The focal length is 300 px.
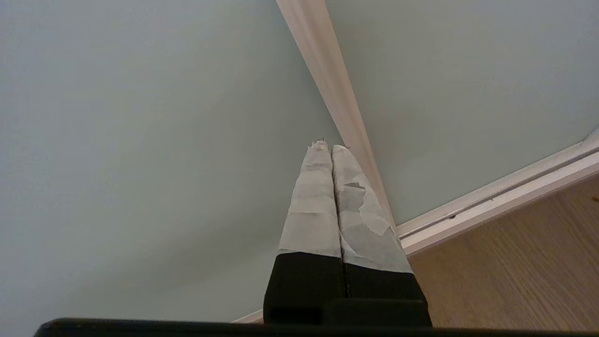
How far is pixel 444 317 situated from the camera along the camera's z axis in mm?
655

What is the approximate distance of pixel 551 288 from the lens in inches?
24.10

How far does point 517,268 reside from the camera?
64.5cm

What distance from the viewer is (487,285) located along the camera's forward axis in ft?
2.17

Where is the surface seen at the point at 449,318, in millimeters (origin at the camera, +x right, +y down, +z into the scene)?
(325, 325, 652)

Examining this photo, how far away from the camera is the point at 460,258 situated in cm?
69.9

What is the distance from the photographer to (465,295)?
66.5cm

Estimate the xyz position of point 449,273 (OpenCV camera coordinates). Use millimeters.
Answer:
(342, 239, 691)

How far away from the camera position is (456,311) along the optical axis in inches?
25.76

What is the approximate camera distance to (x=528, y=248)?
0.64 metres

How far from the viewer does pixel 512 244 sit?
26.03 inches

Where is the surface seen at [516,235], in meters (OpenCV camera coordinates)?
(0.478, 0.146, 0.661)
